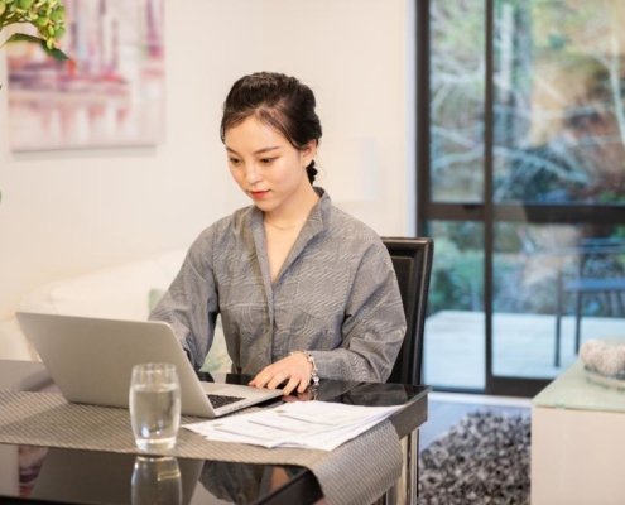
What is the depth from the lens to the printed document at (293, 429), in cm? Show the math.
Edge pixels: (184, 427), (403, 406)
Physical size across the line of sight ~ 31.7 cm
Size in pixels = sqrt((403 - 184)**2 + (427 - 406)**2) = 220 px
Focal length ~ 1110 px
Depth = focal length * physical size / size in pixels = 1110 * 31.7 / 220 = 159.9 cm
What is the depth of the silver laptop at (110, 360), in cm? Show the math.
Edge pixels: (44, 363), (281, 392)
Physical size across the line of sight ~ 35.5 cm
Size in pixels = sqrt((281 - 44)**2 + (392 - 363)**2) = 239 px
Depth = focal length * physical size / size in pixels = 1110 * 35.5 / 239 = 164.9 cm
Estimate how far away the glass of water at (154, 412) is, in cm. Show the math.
Edge pixels: (154, 362), (154, 452)
Physical size across the line of sight ~ 11.8 cm
Size in pixels = 452 - 362 = 90 px
Depth = focal length * physical size / size in pixels = 1110 * 11.8 / 90 = 145.5 cm
